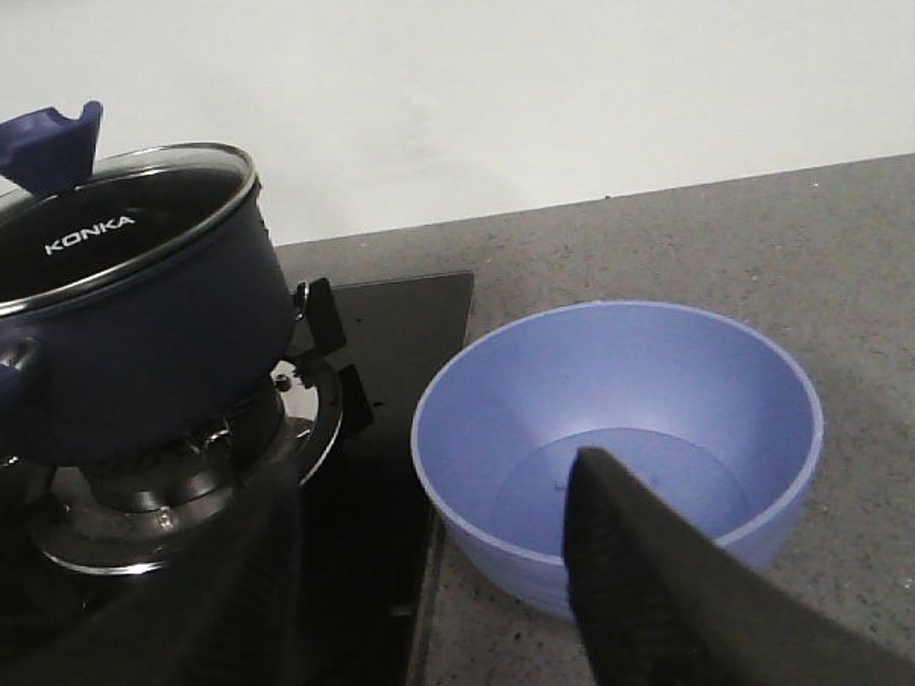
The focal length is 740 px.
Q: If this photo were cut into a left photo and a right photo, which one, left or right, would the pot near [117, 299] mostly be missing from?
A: right
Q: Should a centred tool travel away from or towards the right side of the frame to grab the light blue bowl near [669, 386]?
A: towards
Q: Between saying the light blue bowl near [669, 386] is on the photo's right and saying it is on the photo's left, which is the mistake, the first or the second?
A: the second
